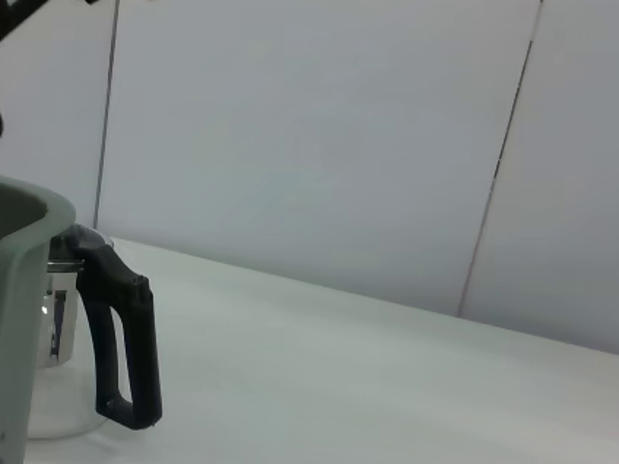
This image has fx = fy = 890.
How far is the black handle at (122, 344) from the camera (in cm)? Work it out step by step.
True size ~ 11.4 cm
Edge pixels: (102, 239), (139, 429)
Size in the image = sqrt((139 - 102)**2 + (429 - 239)**2) = 194 px
Distance = focal length * true size / size in the image = 890 * 11.4 / 194 = 52.3 cm
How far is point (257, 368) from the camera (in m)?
0.68
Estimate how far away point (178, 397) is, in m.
0.62
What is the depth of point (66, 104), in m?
0.89
